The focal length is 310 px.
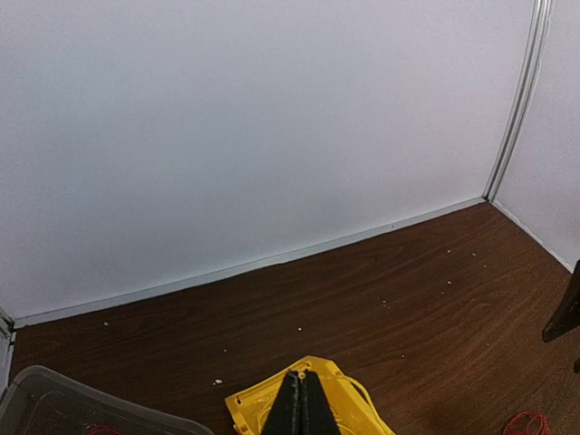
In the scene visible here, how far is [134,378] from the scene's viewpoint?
1.129 ft

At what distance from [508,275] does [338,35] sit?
531 millimetres

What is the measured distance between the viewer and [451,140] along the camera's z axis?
1.870ft

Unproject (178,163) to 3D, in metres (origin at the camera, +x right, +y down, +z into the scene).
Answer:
(-0.160, -0.086, 0.385)

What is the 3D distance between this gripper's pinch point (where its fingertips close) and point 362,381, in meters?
0.319

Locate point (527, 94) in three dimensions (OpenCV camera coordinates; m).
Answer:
(0.559, -0.321, 0.548)

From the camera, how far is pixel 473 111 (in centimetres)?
54.6

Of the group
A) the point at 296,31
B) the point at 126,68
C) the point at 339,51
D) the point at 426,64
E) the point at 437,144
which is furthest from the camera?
the point at 437,144

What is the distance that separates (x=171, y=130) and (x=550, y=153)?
0.795 meters

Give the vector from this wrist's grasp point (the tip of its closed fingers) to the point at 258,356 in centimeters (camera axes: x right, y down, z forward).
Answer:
(-5.5, 12.4, 29.6)

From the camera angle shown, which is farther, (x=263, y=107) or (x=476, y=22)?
(x=476, y=22)

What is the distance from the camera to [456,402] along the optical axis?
32.5 centimetres

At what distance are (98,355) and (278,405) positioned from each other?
43.9cm

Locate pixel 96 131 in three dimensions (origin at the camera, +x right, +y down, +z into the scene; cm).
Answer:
(-25.0, -11.8, 31.0)

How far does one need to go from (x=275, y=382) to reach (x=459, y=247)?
45.5 cm

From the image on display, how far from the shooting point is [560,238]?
0.564 m

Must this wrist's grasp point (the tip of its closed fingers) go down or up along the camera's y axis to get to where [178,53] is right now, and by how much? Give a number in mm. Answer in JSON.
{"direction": "up", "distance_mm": 256}

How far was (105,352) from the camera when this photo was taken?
0.368 metres

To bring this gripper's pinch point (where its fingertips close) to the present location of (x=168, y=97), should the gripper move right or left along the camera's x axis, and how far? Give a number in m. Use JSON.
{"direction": "left", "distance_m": 0.160}

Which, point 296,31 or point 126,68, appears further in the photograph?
point 296,31

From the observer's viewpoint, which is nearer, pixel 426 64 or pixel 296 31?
pixel 296 31

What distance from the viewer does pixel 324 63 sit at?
1.244 ft

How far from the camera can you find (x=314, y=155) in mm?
463

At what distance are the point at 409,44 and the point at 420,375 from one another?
0.494 m

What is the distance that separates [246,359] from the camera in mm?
385

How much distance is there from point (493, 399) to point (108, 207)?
60.8cm

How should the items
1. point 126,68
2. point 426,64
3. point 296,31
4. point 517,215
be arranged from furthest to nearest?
point 517,215 → point 426,64 → point 296,31 → point 126,68
